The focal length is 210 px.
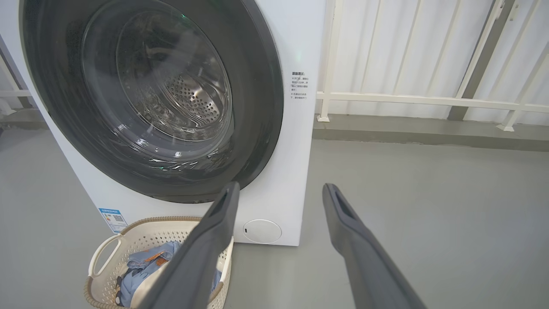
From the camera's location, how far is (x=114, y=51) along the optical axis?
1.327 feet

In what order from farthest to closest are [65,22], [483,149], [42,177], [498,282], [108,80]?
[483,149] → [42,177] → [498,282] → [108,80] → [65,22]

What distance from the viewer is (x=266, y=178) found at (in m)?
0.490

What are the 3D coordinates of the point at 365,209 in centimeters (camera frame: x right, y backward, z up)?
(34.2, -77.7, -20.8)

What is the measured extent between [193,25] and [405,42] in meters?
1.192

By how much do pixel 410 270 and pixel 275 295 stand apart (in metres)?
0.374

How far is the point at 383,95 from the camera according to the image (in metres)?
1.235

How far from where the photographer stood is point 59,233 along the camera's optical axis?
2.226 feet

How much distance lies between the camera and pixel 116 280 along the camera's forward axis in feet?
1.567

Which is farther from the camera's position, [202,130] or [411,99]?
[411,99]

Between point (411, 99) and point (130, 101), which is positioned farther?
point (411, 99)

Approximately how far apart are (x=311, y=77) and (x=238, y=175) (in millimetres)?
233

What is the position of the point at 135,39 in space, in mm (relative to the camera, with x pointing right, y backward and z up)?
(-261, -398, 216)

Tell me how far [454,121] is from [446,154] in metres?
0.404

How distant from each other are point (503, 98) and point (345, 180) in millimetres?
1101

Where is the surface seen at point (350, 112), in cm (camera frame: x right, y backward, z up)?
(51.8, -141.7, 26.9)

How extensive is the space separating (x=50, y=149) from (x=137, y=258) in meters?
1.187

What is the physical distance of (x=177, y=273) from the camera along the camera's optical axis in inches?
2.27

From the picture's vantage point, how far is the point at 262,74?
1.065 ft

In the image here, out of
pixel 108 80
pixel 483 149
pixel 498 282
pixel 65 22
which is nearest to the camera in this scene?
pixel 65 22

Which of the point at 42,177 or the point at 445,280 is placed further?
the point at 42,177

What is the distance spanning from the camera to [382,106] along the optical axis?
137.7 centimetres

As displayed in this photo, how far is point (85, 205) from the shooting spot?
2.593 feet
